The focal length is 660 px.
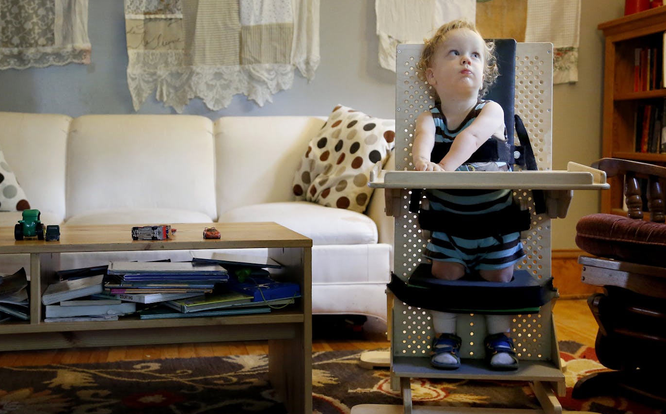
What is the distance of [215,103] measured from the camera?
3053 mm

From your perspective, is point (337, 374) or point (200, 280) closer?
point (200, 280)

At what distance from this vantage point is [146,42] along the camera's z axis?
2.96 meters

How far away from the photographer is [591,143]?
335 cm

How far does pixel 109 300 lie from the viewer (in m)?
1.46

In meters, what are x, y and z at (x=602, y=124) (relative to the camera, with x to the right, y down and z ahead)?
(1.37, -0.42, 3.36)

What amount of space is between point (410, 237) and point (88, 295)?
2.60 ft

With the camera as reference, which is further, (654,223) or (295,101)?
(295,101)

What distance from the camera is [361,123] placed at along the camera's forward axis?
105 inches

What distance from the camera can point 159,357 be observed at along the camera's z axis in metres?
2.11

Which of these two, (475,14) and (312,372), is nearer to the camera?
(312,372)

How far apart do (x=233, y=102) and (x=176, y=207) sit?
633 millimetres

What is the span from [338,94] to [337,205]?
0.81 meters

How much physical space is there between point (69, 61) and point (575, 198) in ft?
8.15

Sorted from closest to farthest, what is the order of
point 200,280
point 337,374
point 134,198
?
1. point 200,280
2. point 337,374
3. point 134,198

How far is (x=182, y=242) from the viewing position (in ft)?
4.68

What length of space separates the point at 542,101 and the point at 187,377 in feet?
4.06

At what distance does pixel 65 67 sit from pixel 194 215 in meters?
1.05

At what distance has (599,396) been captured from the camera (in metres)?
1.76

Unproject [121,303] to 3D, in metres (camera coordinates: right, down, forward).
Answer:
(-0.47, 0.21, 1.46)

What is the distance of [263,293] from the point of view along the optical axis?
59.1 inches

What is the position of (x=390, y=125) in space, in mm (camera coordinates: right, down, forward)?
(230, -324, 2633)

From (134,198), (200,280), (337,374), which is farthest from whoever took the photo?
(134,198)
